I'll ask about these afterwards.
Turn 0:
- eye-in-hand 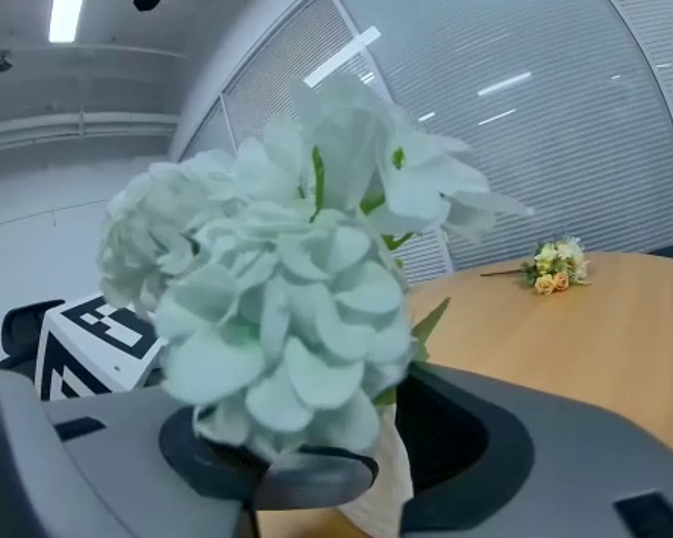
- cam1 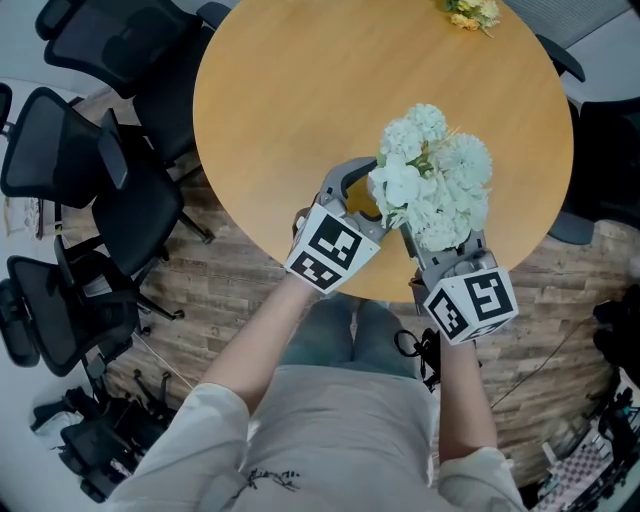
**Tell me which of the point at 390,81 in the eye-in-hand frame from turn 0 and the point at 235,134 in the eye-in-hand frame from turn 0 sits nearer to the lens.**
point at 390,81 in the eye-in-hand frame from turn 0

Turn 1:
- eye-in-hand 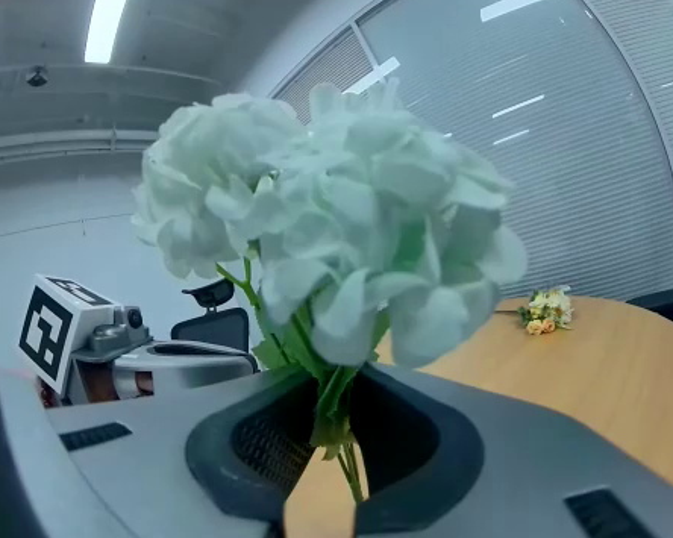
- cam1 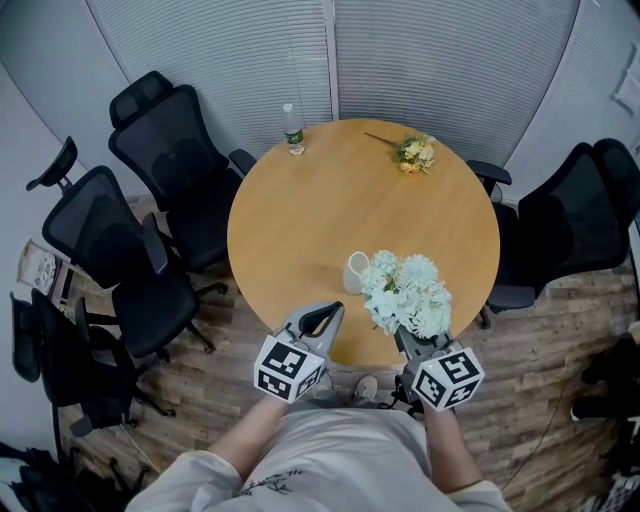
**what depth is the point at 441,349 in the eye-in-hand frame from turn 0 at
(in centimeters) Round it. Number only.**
40

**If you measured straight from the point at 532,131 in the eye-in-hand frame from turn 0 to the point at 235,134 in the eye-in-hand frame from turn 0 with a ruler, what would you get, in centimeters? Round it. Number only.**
171

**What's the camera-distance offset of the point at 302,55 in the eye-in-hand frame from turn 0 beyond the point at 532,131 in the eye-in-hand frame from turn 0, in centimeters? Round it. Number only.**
37

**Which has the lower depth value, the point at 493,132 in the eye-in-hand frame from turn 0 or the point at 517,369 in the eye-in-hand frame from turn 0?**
point at 517,369 in the eye-in-hand frame from turn 0

